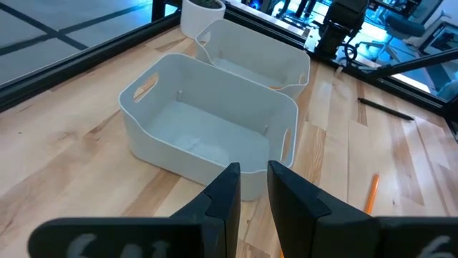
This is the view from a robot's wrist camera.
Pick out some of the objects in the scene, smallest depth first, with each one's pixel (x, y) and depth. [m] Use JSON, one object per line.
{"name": "orange pencil", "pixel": [370, 201], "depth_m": 0.337}
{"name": "light gray plastic bin", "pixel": [187, 117], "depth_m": 0.358}
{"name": "light gray plastic bin", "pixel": [227, 45], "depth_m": 0.481}
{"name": "white plant pot", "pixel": [195, 18], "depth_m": 0.503}
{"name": "office chair", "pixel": [398, 26], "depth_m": 2.940}

